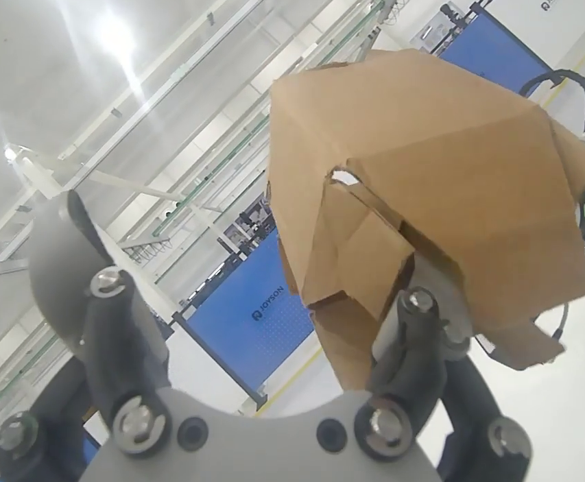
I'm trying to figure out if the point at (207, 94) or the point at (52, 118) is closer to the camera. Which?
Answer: the point at (52, 118)
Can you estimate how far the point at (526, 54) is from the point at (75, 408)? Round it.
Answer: 4.3 m
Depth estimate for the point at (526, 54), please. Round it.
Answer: 3.1 m
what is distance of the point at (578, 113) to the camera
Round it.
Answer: 2.5 m
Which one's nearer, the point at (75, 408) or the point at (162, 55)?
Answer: the point at (75, 408)
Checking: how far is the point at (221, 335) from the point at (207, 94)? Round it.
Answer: 3.9 m
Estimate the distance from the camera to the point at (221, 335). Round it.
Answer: 3.4 m
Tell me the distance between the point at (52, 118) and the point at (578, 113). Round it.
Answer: 5.5 m
